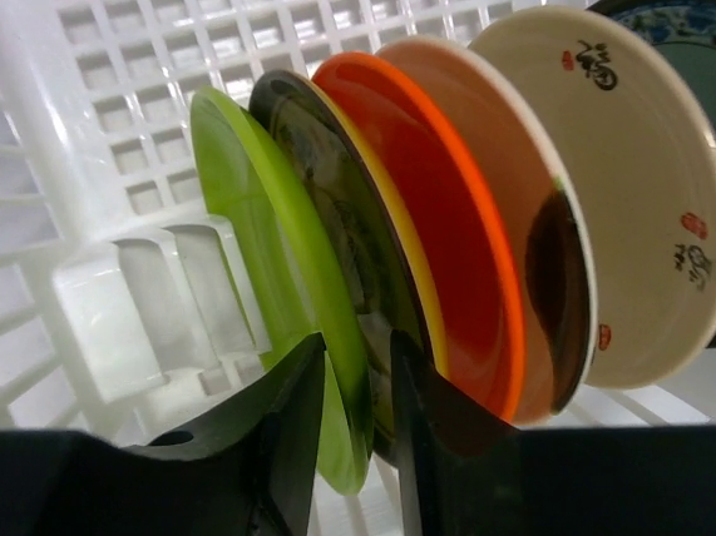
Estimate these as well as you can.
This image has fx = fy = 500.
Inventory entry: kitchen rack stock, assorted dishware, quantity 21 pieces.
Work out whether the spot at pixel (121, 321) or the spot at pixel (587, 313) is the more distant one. spot at pixel (121, 321)
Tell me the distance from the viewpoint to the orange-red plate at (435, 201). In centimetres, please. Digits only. 13.5
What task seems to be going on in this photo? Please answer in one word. Grasping
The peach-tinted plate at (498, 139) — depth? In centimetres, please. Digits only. 13.5
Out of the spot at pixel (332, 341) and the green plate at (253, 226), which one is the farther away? green plate at (253, 226)
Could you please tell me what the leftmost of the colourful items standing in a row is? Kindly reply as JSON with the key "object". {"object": "green plate"}
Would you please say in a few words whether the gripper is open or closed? Open, with its fingers apart.
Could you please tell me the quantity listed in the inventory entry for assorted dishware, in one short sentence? The listed quantity is 21 pieces.
